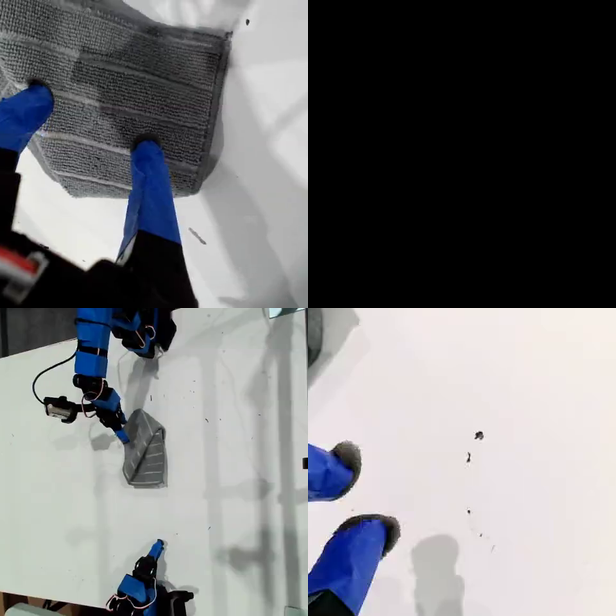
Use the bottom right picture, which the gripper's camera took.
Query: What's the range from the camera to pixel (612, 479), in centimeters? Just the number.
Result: 13
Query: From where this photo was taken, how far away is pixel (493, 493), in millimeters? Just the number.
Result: 146
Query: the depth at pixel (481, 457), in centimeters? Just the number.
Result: 15
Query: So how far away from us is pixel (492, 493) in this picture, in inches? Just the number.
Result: 6
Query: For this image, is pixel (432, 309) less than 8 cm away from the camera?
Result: No
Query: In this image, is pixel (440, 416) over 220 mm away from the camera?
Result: No
